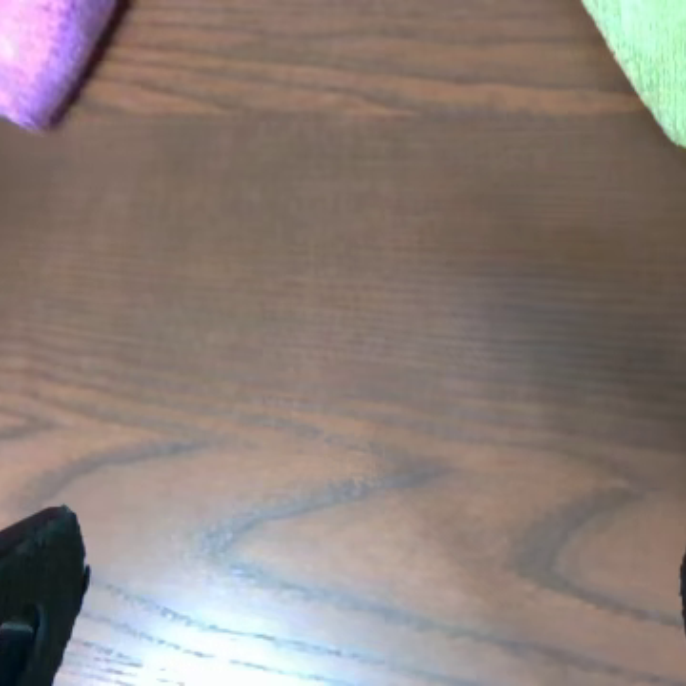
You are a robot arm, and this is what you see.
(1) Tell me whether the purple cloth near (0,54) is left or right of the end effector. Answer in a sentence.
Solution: The side of the gripper that the purple cloth near (0,54) is on is the left.
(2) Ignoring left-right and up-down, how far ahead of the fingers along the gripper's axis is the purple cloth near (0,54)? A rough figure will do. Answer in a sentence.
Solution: For the fingertips to be even with the purple cloth near (0,54), the arm must advance 30 centimetres.
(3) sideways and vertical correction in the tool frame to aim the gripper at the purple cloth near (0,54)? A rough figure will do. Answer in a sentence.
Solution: The in-plane displacement from the gripper axis to the purple cloth near (0,54) amounts to 21 centimetres to the left and 7 centimetres up.
